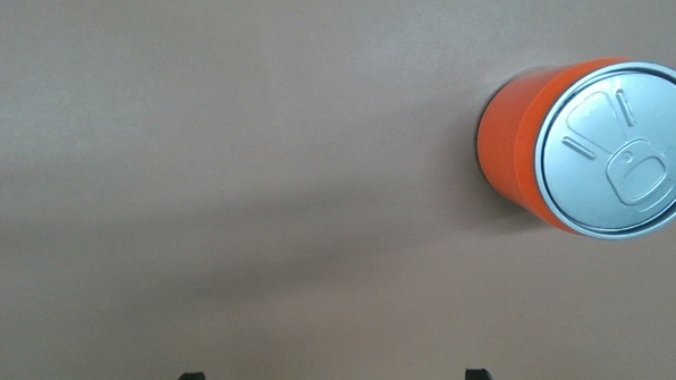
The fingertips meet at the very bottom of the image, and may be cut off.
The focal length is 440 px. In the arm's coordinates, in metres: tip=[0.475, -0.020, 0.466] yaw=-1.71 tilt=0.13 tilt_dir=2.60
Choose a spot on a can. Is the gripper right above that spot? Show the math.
Can: pixel (601, 146)
Going straight down, the gripper lands at: (370, 184)
Error right in the picture ~ 0.217 m
Error up in the picture ~ 0.065 m
Picture right, in the arm's axes = (cos(yaw), sin(yaw)) = (cos(-1.71), sin(-1.71)) = (-0.139, -0.990)
Picture up, in the arm's axes = (-sin(yaw), cos(yaw)) = (0.990, -0.139)
Move = error right * picture right + error up * picture up = 0.217 * (-0.139, -0.990) + 0.065 * (0.990, -0.139) = (0.034, -0.224) m
New position = tip + move = (0.475, -0.020) + (0.034, -0.224) = (0.509, -0.244) m
Distance to move = sqrt(0.034**2 + (-0.224)**2) = 0.227 m
Lined up (within 0.02 m)? 0.227 >= 0.02, so no
